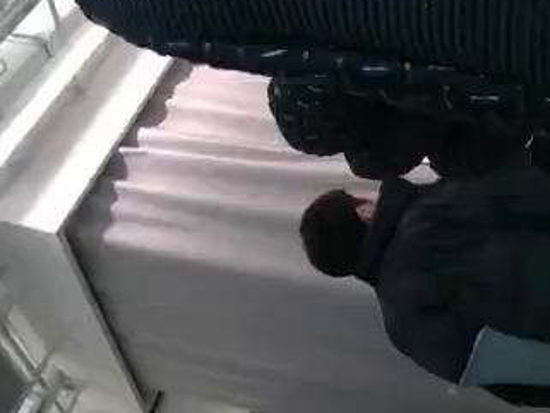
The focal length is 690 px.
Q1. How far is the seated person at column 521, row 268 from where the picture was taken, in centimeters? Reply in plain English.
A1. The seated person at column 521, row 268 lies at roughly 107.6 centimeters from the camera.

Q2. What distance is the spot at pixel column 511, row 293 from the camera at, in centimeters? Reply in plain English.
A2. Along the camera's viewing axis, the spot at pixel column 511, row 293 is 107.4 centimeters out.

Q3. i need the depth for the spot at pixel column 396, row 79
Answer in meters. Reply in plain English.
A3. The distance between the lens and the spot at pixel column 396, row 79 is 0.074 meters.

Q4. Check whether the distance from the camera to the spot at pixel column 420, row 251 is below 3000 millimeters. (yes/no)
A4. Yes

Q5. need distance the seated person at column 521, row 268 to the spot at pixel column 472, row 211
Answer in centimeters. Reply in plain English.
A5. A string stretched from the seated person at column 521, row 268 to the spot at pixel column 472, row 211 would measure 14.2 centimeters.

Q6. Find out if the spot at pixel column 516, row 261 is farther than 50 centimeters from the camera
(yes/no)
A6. Yes

